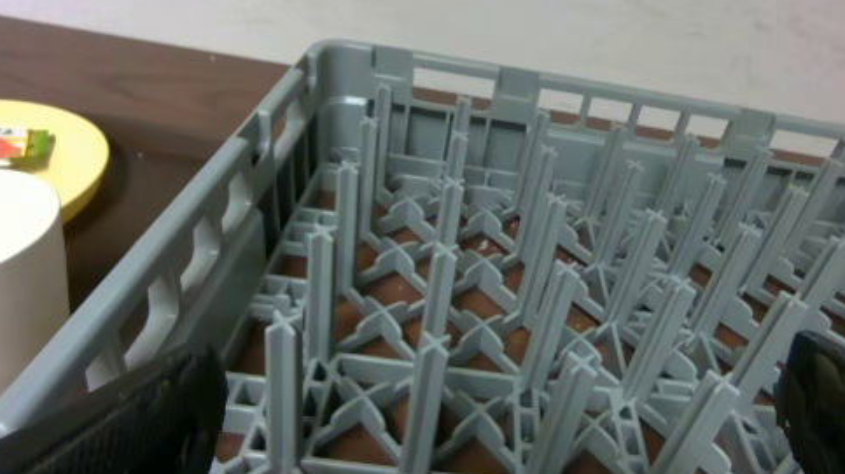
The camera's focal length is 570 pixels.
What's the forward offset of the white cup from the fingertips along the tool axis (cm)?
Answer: 10.8
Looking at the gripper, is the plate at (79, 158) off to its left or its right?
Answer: left
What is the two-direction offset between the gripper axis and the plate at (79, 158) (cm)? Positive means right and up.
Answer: -27.9, -7.3
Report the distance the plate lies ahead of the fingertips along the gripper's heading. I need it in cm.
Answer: 27.6
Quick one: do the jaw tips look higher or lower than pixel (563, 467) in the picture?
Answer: higher
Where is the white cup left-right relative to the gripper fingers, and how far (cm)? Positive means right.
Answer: -18.4
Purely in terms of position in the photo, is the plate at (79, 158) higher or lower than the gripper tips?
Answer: higher
